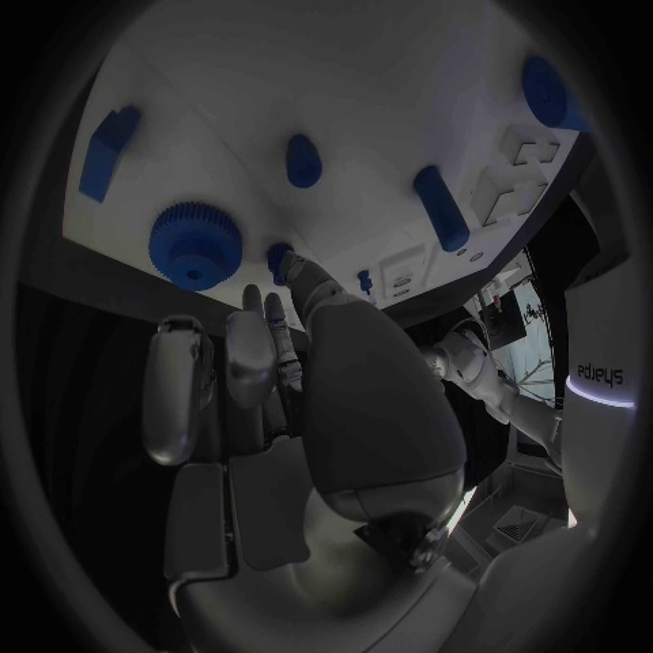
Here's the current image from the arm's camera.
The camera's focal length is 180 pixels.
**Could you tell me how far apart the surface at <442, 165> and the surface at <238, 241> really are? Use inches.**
5.1

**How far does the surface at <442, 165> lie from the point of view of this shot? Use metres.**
0.076

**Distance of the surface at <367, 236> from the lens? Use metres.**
0.125

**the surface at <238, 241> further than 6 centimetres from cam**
yes

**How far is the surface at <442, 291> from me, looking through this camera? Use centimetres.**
34.8

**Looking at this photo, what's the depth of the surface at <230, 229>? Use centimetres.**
9.4

